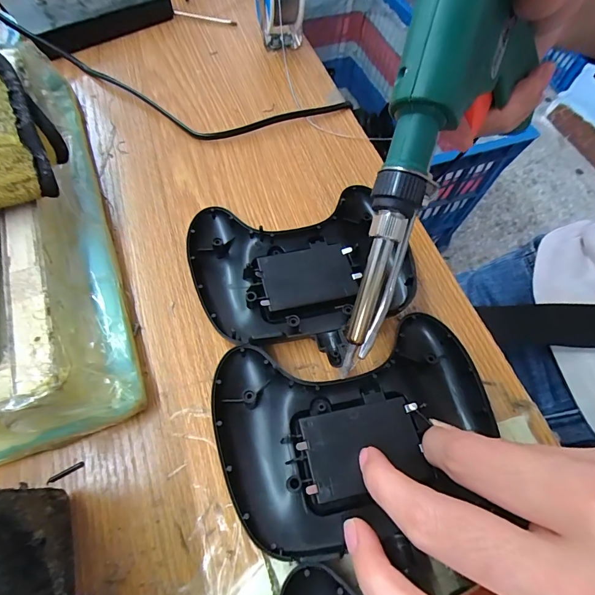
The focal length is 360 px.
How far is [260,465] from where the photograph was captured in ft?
0.539

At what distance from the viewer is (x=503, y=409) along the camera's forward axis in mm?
188

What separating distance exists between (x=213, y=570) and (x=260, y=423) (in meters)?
0.060

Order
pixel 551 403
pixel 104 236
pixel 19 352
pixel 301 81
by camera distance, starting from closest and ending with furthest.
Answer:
pixel 19 352, pixel 104 236, pixel 551 403, pixel 301 81

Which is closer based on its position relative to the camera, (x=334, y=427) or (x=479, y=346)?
(x=334, y=427)

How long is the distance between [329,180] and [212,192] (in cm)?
8.2

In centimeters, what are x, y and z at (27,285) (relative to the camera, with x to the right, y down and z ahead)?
(-12.1, -0.5, 15.8)

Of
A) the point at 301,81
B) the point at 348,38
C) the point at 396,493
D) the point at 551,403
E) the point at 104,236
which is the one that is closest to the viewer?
the point at 396,493

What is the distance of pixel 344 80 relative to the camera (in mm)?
1387

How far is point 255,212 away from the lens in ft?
0.785

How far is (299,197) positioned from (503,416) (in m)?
0.174

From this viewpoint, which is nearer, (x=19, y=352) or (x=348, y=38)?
(x=19, y=352)

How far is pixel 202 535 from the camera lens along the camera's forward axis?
15.4cm

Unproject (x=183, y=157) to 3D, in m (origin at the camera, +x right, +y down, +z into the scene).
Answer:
(-0.082, -0.101, 0.257)

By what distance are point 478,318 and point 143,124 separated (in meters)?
0.269

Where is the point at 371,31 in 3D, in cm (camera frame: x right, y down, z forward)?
(24.9, -90.8, 124.8)

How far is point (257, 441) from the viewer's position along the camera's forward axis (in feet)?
0.556

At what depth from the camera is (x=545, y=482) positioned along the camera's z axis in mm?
97

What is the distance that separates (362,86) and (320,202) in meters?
1.405

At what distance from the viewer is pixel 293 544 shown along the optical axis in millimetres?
145

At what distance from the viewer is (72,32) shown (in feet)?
0.984

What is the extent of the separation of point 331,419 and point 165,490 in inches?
3.19

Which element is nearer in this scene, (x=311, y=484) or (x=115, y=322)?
(x=311, y=484)
